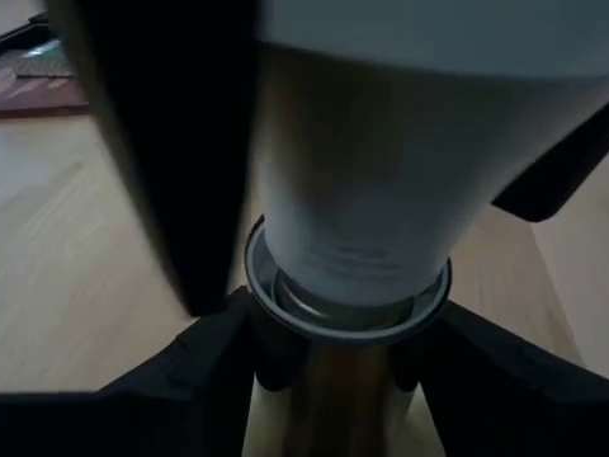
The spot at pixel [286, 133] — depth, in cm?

That's 5.1 centimetres.

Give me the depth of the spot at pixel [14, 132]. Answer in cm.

About 29.5 centimetres from the camera.

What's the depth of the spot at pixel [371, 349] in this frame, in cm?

Approximately 7.7 centimetres.

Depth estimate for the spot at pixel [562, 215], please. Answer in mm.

I'd say 205 millimetres.

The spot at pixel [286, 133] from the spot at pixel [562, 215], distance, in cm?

About 20.2 centimetres apart.

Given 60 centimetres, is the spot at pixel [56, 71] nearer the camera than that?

yes

